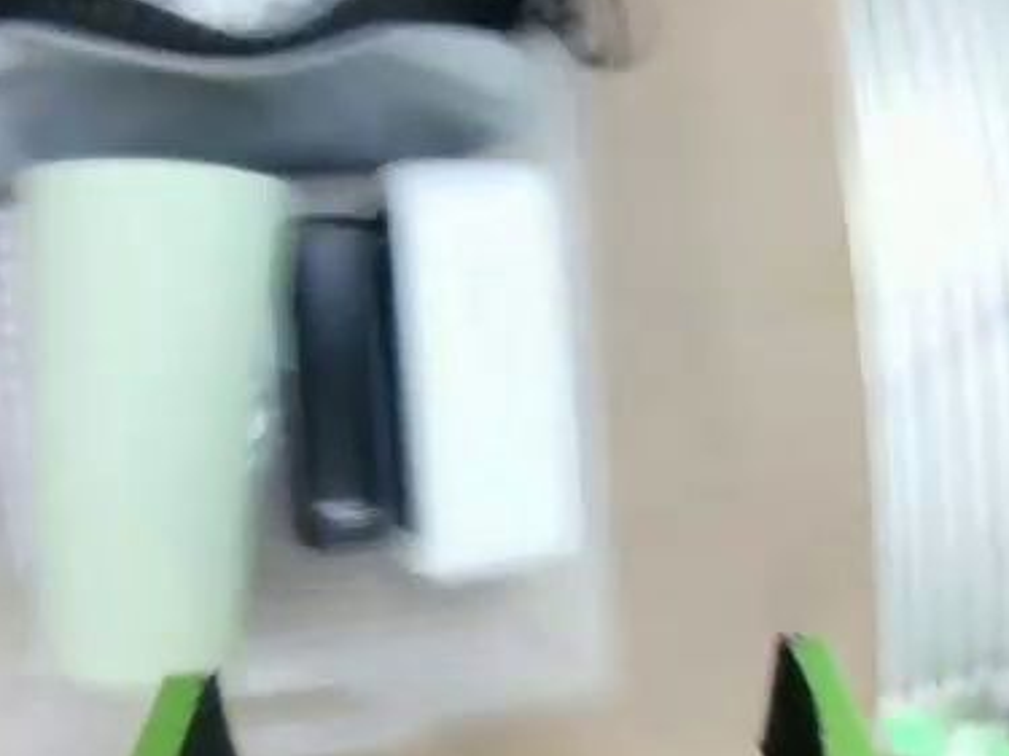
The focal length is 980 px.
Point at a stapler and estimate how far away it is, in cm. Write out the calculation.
Pixel: (343, 415)
Opposite edges: (329, 217), (351, 547)
Size in pixels = sqrt((351 - 329)^2 + (547 - 217)^2) = 331 px
True size: about 11.1 cm
Distance from the camera = focal length * true size / size in pixels = 980 * 11.1 / 331 = 32.9 cm
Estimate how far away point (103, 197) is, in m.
0.272
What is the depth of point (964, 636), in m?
0.561
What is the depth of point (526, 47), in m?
0.289
